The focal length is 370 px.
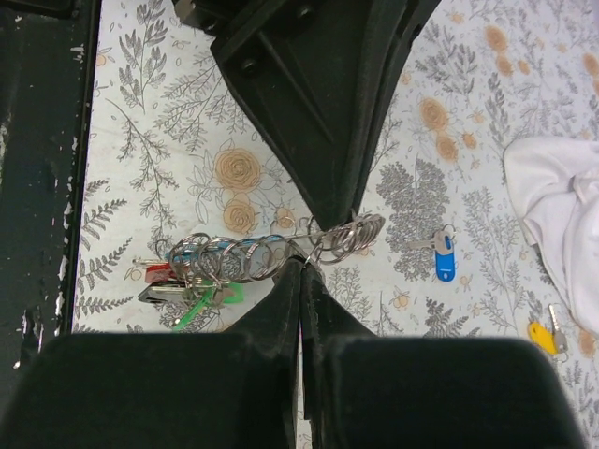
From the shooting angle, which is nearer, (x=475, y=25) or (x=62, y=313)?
(x=62, y=313)

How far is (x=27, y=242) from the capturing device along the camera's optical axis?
24.3 centimetres

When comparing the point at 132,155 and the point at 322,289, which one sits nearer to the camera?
the point at 322,289

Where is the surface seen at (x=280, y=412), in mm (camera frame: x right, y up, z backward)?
(-4, -31, -60)

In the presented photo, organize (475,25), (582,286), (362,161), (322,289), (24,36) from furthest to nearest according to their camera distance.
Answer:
1. (475,25)
2. (582,286)
3. (24,36)
4. (362,161)
5. (322,289)

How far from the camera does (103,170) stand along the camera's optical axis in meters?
0.271

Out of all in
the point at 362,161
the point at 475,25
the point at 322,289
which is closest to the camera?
the point at 322,289

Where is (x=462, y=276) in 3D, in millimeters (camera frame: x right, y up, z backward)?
(164, -49, -374)

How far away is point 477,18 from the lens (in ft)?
1.561

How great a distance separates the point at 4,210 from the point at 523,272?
48.1cm

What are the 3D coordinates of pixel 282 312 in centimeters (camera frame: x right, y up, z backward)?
(-0.5, -2.2, -9.4)

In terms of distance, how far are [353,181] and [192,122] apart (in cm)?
20.7

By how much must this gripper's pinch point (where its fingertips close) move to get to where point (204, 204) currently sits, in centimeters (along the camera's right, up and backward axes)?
(-7.8, 3.8, -14.4)

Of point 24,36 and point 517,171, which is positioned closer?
point 24,36

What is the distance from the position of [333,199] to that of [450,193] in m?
0.287

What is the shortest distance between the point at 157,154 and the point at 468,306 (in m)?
0.324

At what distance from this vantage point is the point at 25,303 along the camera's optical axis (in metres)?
0.236

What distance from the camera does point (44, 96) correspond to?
26.5 cm

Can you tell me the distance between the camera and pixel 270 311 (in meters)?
0.094

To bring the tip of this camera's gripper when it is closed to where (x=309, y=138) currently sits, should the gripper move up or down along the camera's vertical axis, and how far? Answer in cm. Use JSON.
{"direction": "up", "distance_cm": 5.4}

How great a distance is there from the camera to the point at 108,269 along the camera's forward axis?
0.258 m

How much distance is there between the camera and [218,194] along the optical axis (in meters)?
0.299

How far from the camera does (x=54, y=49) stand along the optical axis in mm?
275

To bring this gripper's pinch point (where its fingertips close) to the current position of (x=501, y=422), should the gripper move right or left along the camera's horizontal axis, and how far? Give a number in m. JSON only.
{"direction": "right", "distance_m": 0.017}

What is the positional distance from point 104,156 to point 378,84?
225 mm

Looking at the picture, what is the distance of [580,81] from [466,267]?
1.263 feet

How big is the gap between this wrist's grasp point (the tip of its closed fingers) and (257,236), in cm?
15.9
